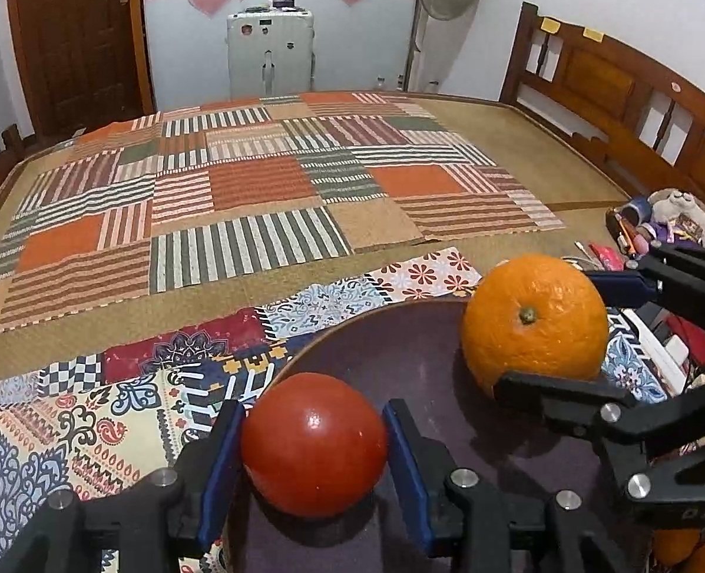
1. Is point (440, 26) less than 70 centimeters away from where the picture was taken? (yes/no)
no
2. distance camera point (116, 398)
By my estimate, point (116, 398) is 14.8 centimeters from the camera.
3. Find the distance between point (446, 262) and the camera.
Relative to the camera, point (446, 262) sits at a depth of 53.7 centimeters.
